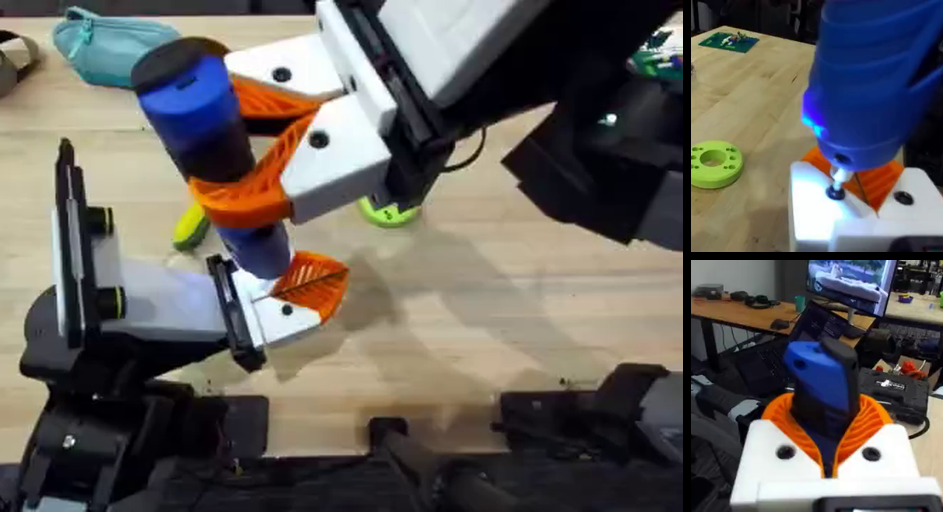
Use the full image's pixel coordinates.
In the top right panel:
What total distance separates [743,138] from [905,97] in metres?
0.377

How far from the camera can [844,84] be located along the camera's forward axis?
0.341 ft

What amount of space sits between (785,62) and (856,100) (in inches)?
27.91

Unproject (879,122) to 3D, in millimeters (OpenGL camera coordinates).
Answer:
(25, 2, -111)

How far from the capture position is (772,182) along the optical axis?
371 mm

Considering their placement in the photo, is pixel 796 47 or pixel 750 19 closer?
pixel 796 47

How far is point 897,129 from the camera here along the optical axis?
0.387 feet

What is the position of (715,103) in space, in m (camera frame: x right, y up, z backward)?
(-0.214, 0.047, -0.518)

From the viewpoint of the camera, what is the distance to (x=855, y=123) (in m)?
0.112

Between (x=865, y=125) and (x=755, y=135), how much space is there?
36.8 centimetres

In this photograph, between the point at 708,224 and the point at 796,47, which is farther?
the point at 796,47

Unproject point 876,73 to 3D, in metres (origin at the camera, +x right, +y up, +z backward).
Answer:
(0.022, 0.019, -0.100)

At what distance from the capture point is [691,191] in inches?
12.86

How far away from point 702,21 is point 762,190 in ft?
10.853

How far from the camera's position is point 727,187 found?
1.134ft

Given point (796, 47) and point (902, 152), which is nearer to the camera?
point (902, 152)

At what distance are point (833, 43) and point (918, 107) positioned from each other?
4.5 centimetres

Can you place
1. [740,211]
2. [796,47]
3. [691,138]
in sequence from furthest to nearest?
[796,47]
[691,138]
[740,211]

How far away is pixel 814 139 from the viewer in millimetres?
478

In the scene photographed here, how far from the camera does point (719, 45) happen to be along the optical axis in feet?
2.646

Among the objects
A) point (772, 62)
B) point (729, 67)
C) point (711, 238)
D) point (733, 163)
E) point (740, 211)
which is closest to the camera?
point (711, 238)

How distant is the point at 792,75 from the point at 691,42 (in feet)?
1.261

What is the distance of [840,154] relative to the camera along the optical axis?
0.130 meters
